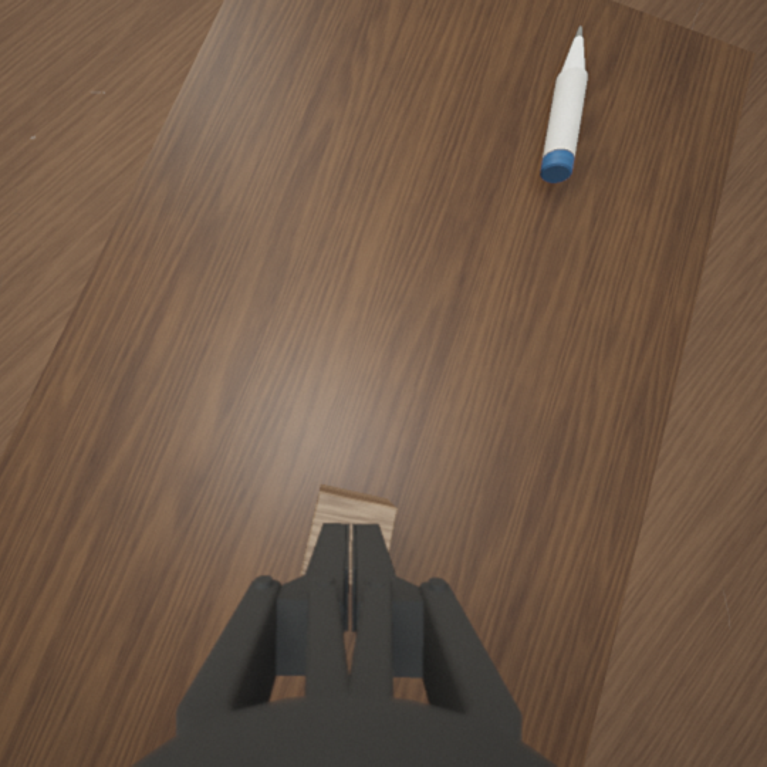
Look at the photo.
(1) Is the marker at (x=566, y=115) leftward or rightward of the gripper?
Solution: I'm going with right.
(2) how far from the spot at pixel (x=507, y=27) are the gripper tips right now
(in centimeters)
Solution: Close to 32.5 cm.
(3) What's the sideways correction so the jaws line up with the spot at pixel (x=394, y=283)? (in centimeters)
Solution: My estimate is 2.4 cm to the right.
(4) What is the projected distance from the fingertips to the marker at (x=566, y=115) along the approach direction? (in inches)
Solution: Approx. 3.2 in.
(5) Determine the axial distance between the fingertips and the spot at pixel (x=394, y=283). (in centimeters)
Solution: 8.0 cm along the approach axis.
